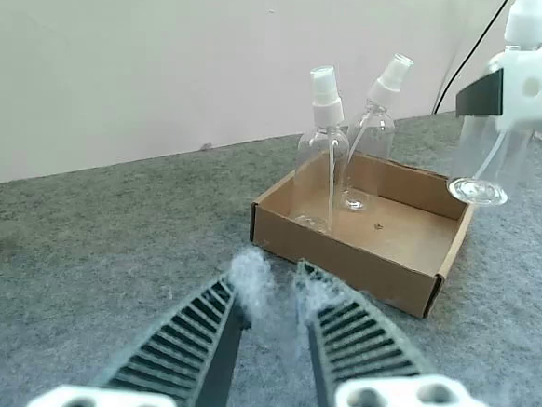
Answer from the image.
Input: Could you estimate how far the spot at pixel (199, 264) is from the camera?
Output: 33.0 centimeters
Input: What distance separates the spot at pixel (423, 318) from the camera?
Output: 29.9 centimeters
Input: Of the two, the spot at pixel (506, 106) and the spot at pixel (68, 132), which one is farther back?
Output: the spot at pixel (68, 132)
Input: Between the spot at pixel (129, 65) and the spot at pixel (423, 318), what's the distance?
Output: 35.4 centimeters
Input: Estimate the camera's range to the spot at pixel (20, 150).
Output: 40.9 centimeters
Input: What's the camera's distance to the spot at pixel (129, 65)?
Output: 42.3 centimeters
